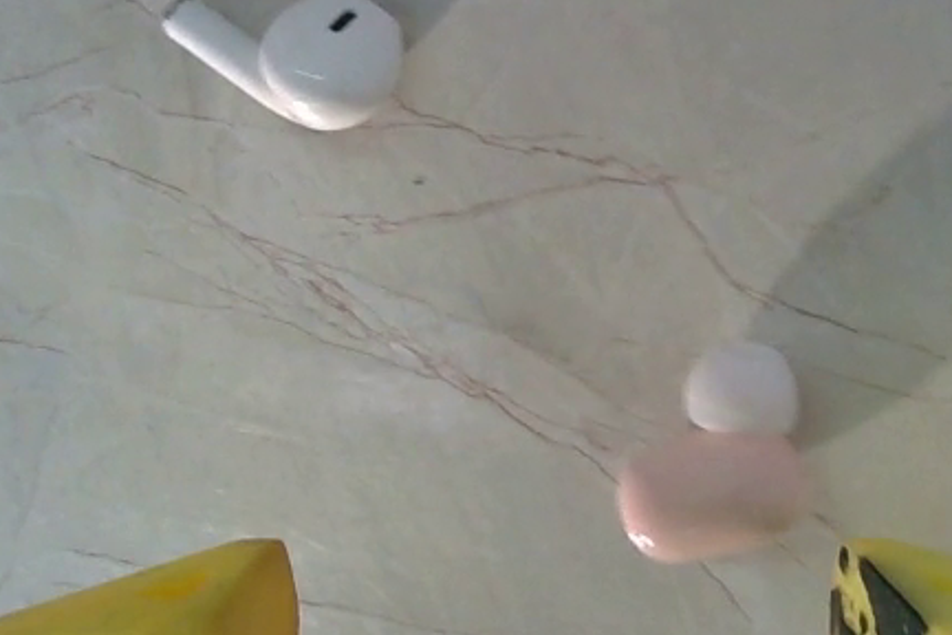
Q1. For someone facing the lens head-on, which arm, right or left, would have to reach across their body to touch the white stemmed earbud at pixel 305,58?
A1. Left.

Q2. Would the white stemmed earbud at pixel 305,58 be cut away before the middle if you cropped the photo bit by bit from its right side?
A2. No.

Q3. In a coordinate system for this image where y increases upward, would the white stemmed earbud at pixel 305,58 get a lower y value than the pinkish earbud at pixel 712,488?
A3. No.

